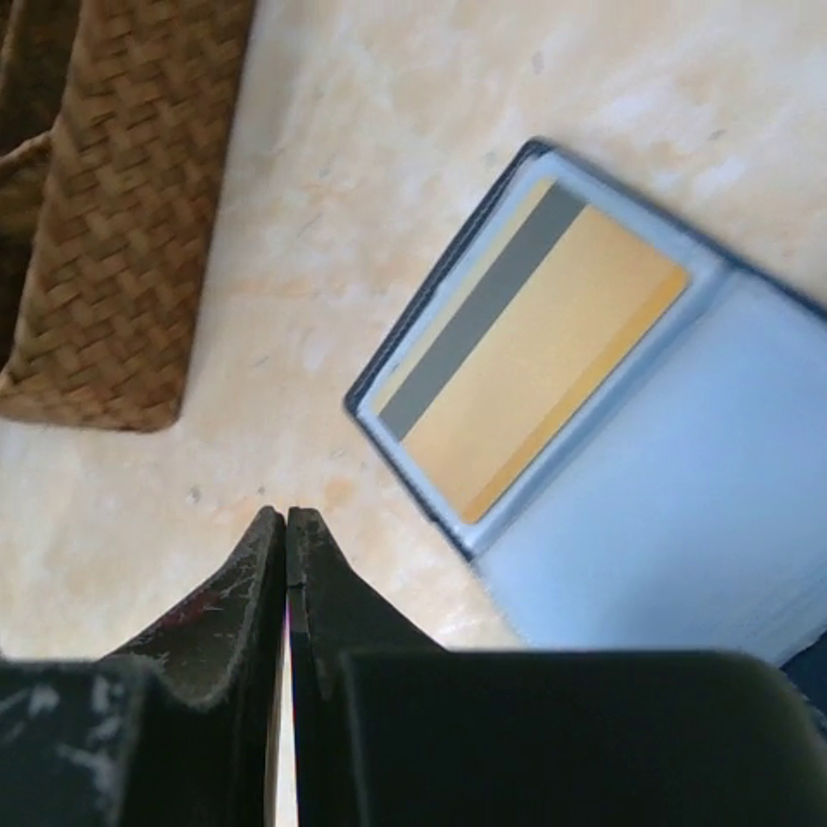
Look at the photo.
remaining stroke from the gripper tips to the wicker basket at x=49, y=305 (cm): 14.1
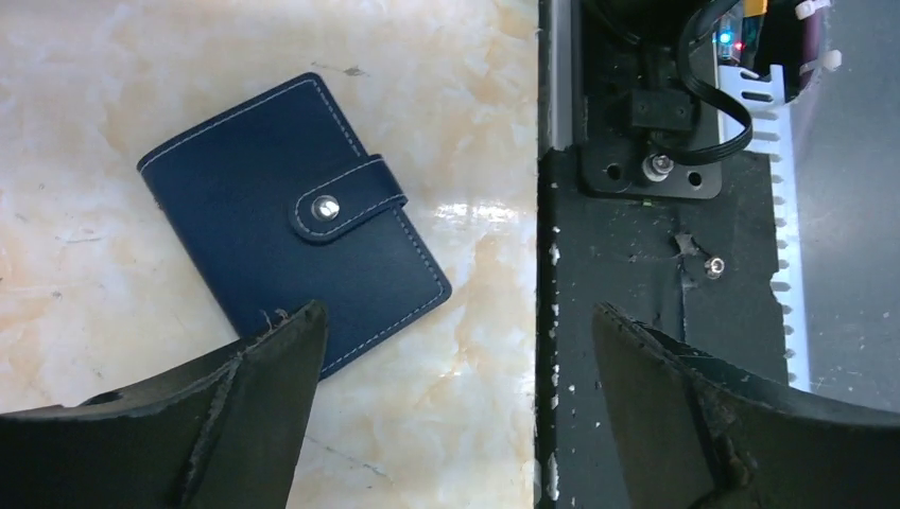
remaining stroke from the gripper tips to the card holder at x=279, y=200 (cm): 4.5
